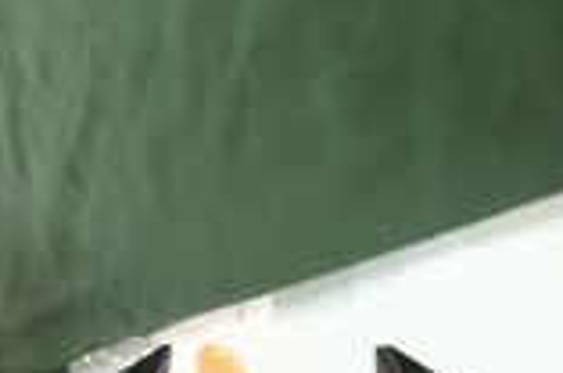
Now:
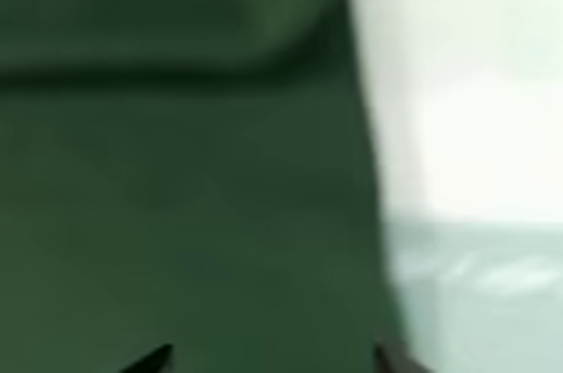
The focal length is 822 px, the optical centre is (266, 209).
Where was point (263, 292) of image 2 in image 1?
[478, 143]
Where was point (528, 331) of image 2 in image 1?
out of view
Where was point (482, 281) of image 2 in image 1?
out of view
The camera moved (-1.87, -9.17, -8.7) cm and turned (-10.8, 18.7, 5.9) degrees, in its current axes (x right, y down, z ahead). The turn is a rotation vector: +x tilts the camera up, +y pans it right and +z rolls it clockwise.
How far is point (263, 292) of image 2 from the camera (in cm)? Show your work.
Match in image 1: (478, 143)
Lens distortion: small
Without the rotation = (478, 143) rotated by (10.8, -18.7, -5.9) degrees = (191, -22)
Parallax in y = -22 - 292 = -314 px
Pixels from centre = -22 - 209 = -231 px
Depth = (focal length * move down - pixels from centre * move ahead) / parallax = (822 * (-9.17) - (-231) * (-8.7)) / (-314) = (-7537.74 - 2009.7) / (-314) = -9547.44 / (-314) = 30.4 cm
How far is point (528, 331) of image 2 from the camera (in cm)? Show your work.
Match in image 1: out of view, so can't triangulate
Depth by eye ≈ 26.1 cm
